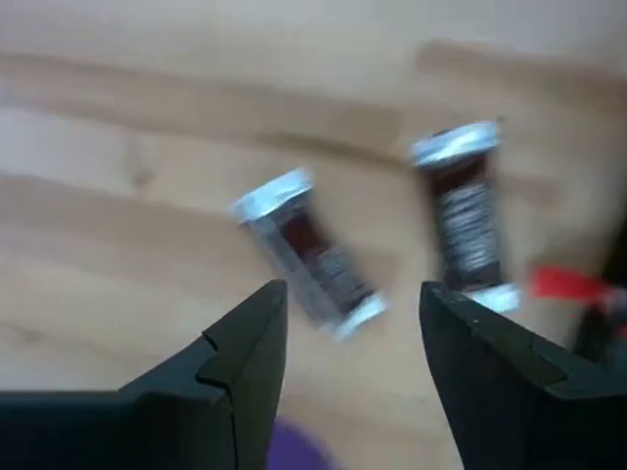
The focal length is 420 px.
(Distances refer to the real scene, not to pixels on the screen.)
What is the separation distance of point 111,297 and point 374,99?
16.2 centimetres

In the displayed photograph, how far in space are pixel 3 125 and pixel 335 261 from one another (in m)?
0.166

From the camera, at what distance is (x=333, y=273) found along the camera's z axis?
0.609 ft

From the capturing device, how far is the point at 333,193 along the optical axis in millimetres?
184

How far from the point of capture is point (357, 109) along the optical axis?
17.2 cm

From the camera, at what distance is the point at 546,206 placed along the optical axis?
0.563 ft

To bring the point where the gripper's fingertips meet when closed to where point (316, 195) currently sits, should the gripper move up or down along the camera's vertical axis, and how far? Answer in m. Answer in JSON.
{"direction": "up", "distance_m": 0.036}

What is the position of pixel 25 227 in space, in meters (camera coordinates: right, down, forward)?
(-0.144, -0.004, 0.215)

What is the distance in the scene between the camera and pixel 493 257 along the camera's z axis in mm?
175

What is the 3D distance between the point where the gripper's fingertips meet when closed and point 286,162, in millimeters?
93

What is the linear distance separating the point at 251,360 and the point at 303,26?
0.457 ft

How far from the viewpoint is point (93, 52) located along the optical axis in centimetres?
18.2

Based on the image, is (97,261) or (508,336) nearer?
(508,336)

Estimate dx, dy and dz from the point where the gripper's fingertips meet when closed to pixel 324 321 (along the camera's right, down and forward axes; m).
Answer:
(-0.008, 0.023, 0.093)

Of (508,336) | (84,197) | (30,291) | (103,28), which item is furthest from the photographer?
(30,291)

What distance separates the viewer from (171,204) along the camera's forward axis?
198mm

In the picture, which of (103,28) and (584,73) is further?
(103,28)

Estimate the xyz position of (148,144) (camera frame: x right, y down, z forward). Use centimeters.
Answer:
(-7.3, -4.0, 19.1)

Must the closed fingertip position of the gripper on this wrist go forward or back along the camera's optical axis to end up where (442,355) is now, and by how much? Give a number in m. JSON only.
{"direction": "back", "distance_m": 0.020}

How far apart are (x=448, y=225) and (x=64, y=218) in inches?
7.11

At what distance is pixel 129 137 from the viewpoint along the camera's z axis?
19.1 cm

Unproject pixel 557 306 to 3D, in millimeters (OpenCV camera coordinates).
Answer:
(107, 31, 183)

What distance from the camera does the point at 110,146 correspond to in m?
0.194

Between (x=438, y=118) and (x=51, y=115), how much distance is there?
0.559ft

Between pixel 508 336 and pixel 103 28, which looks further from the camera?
pixel 103 28

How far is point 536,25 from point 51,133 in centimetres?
20.9

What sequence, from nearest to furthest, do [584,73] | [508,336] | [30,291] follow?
[508,336]
[584,73]
[30,291]
